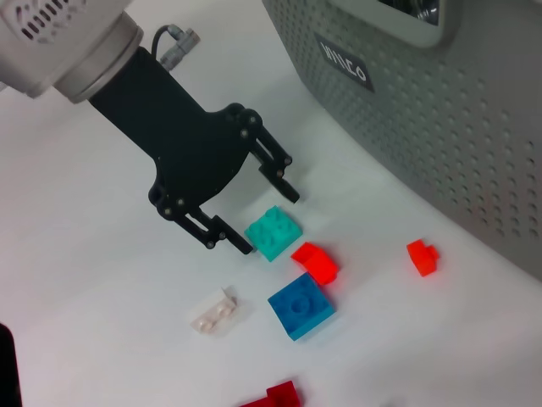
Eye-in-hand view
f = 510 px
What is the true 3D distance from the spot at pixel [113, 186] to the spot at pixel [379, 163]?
~26 cm
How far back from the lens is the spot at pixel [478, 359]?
It's about 27 cm away.
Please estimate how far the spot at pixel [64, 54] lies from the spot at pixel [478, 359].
Close to 26 cm.
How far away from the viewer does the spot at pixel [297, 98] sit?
It's roughly 45 cm from the lens.
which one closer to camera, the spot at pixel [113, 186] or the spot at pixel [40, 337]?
That's the spot at pixel [40, 337].
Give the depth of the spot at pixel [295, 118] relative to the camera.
Roughly 44 cm from the viewpoint.
